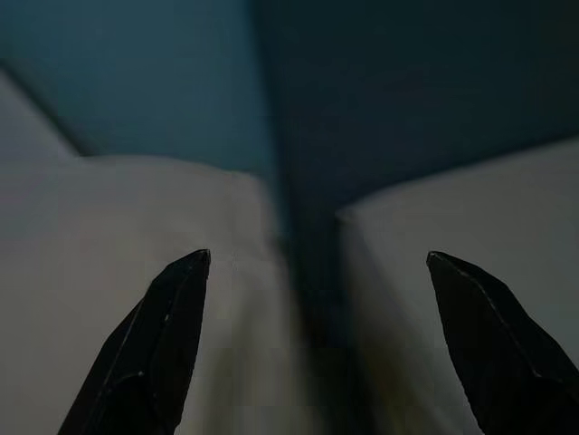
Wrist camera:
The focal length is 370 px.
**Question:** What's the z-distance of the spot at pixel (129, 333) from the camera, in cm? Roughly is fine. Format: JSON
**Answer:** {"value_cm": 8}

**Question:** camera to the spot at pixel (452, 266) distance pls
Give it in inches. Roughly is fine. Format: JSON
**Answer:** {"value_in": 4}

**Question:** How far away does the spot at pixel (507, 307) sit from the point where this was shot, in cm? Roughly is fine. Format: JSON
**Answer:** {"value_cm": 8}

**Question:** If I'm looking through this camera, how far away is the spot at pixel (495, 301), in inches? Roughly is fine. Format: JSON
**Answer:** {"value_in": 3}

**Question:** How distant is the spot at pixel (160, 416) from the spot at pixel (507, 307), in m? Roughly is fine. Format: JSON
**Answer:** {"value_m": 0.08}

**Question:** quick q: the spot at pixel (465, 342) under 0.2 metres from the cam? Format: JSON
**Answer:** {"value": true}

